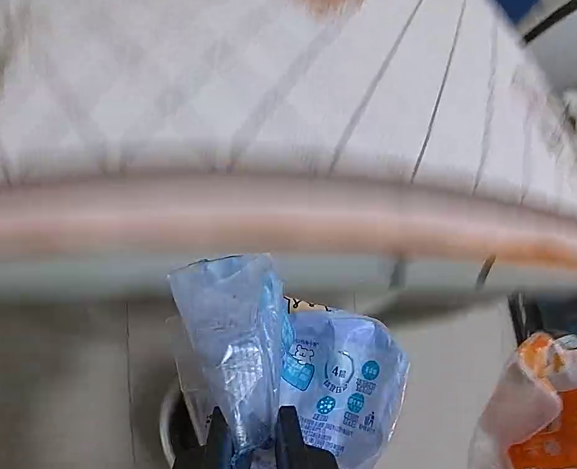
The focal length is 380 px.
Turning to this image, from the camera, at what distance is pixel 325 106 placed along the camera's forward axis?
30.1 centimetres

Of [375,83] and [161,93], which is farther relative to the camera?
[375,83]

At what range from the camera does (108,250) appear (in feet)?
0.69

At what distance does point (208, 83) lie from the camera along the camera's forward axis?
27.9 centimetres

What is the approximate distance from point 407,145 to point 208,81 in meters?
0.17

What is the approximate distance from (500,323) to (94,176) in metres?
1.37

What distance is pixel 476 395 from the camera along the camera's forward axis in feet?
3.49

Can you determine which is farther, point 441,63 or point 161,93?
point 441,63

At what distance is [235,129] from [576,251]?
386mm

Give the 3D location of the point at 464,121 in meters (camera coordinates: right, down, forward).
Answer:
(0.181, -0.124, 0.355)

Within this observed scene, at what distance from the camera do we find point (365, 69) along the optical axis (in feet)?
1.10

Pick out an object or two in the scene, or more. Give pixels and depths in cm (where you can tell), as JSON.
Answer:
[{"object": "orange snack bag", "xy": [559, 442]}, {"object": "crumpled blue plastic wrapper", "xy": [298, 361]}, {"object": "orange edge band", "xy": [248, 225]}, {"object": "white checked cloth", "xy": [217, 82], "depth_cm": 28.2}]

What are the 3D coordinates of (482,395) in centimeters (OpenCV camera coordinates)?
(66.5, 49.5, 107.4)

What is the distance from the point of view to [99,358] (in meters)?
0.79

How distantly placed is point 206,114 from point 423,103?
207mm

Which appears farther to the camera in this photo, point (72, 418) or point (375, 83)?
point (72, 418)

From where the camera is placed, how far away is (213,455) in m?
0.09

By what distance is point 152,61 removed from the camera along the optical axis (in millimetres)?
276
